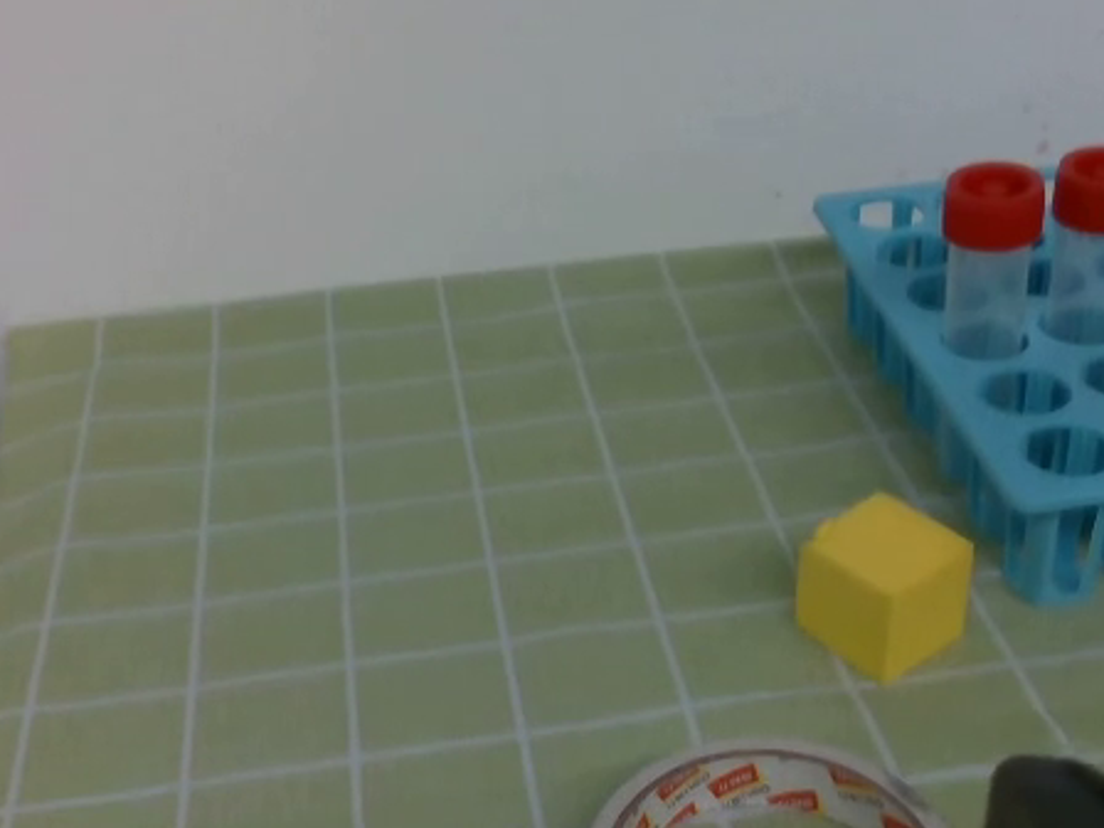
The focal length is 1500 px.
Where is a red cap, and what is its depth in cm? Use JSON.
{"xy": [991, 198], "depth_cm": 46.6}
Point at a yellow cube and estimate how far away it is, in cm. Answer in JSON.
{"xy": [885, 572], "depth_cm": 43.3}
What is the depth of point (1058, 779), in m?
0.107
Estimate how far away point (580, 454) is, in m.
0.558
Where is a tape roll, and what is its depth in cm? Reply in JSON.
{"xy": [750, 775], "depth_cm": 40.5}
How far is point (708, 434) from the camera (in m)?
0.563
